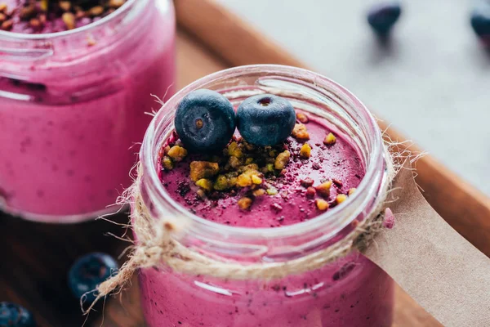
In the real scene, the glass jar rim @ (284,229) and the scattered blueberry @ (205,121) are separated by 4.1 centimetres, point to point.
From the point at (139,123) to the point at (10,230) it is 6.5 centimetres.
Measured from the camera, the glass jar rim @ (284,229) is 25.9 centimetres away.
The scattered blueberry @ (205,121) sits 28.1 centimetres from the camera.
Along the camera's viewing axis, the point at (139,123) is 35.6 centimetres out.
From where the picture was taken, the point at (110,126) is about 34.8 centimetres away.
